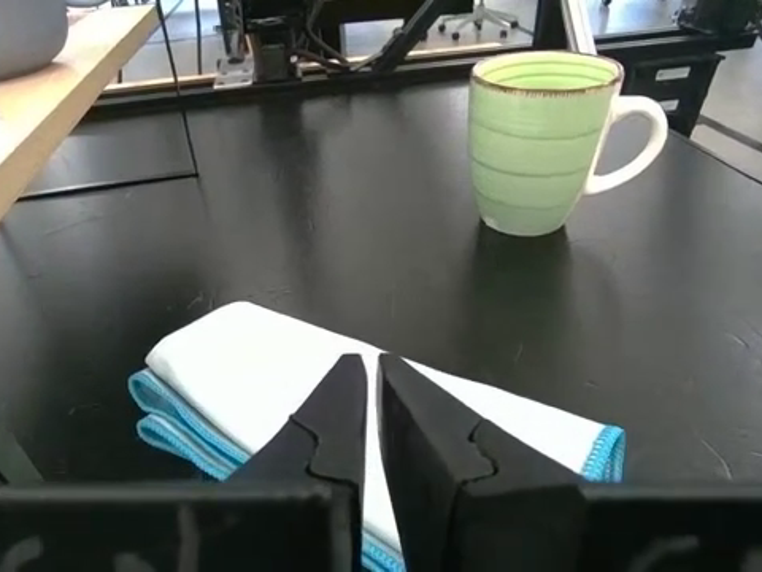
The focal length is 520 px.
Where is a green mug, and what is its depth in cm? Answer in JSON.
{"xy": [546, 102], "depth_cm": 28.9}
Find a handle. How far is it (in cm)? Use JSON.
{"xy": [631, 104], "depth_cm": 31.1}
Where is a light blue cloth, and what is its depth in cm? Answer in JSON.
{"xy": [172, 428], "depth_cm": 23.0}
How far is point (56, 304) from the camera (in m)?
0.340
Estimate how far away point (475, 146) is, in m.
0.337
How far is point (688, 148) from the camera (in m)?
0.446
